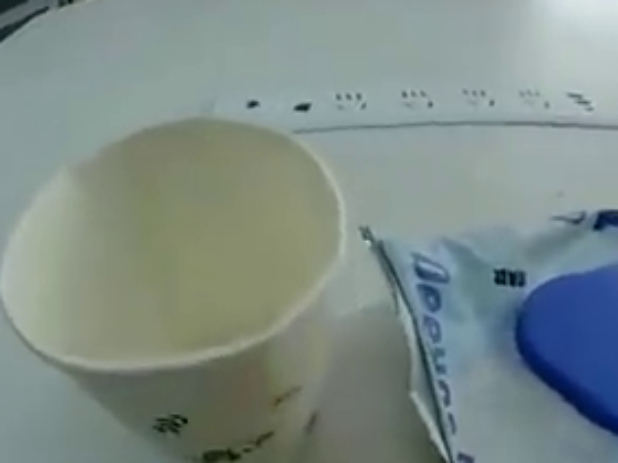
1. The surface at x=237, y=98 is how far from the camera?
300 millimeters
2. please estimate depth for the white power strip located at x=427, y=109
273 millimeters
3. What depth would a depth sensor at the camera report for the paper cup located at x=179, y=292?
127 millimeters
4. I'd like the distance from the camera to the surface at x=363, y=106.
278 millimeters
